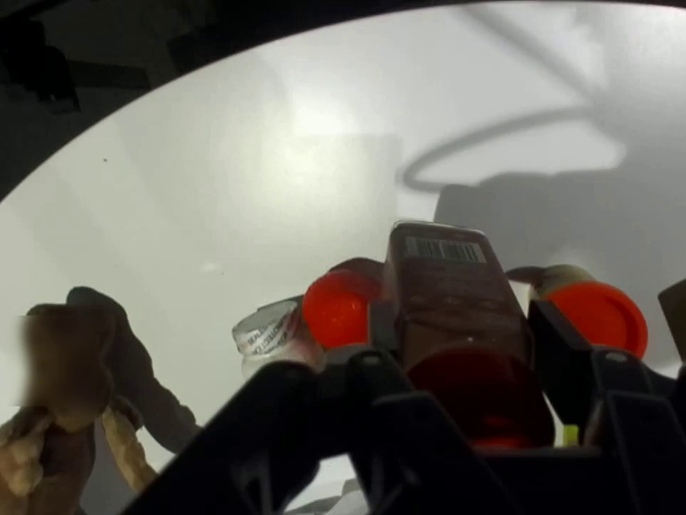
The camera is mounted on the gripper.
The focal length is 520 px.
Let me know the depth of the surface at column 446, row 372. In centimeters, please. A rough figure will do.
Around 13cm.
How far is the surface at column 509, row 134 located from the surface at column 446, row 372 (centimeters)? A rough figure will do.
Looks like 17cm.
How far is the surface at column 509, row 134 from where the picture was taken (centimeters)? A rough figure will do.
27cm or so.
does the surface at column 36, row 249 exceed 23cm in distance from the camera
Yes
